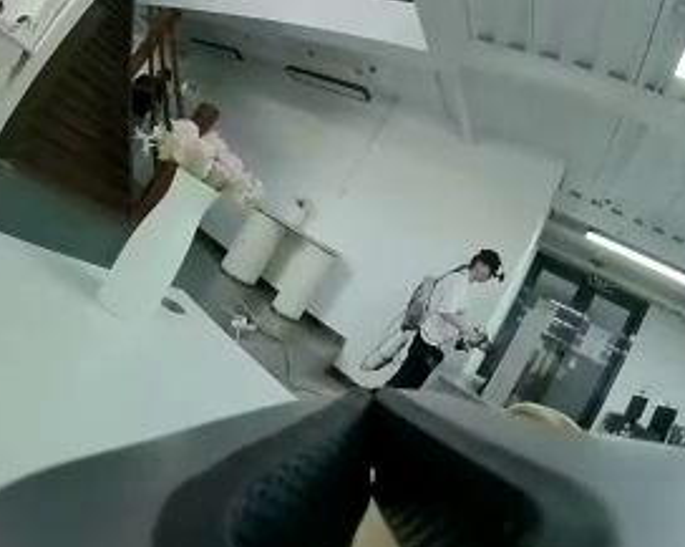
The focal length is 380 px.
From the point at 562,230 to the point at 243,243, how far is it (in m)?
3.578

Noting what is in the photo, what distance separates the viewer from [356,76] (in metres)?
3.759

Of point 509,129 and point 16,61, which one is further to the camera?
point 509,129

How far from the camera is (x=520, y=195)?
3.163m

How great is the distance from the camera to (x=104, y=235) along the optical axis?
235.7cm

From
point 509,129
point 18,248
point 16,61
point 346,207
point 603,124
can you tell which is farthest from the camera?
point 346,207

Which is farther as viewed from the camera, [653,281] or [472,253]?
[653,281]

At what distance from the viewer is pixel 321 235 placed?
3790 millimetres

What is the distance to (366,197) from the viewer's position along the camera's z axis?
368.4 cm

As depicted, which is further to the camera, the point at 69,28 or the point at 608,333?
the point at 608,333

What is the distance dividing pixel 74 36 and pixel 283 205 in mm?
2513

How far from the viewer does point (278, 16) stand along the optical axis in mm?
3129

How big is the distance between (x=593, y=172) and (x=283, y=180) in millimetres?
3160

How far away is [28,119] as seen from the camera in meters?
2.070

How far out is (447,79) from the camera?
264.2 cm

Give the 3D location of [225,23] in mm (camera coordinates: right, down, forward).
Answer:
(-1500, -3016, 3945)

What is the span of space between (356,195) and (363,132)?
0.733 m

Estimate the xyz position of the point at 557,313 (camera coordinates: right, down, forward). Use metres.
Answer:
(2.687, 0.584, 4.434)

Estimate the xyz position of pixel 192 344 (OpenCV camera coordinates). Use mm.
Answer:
(-244, 120, 612)

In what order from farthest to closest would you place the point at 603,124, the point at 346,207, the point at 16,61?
1. the point at 346,207
2. the point at 603,124
3. the point at 16,61

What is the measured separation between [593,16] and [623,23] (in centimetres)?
17.5

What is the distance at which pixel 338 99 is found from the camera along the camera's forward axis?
4.028 metres

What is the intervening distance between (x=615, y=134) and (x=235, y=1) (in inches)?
159.60
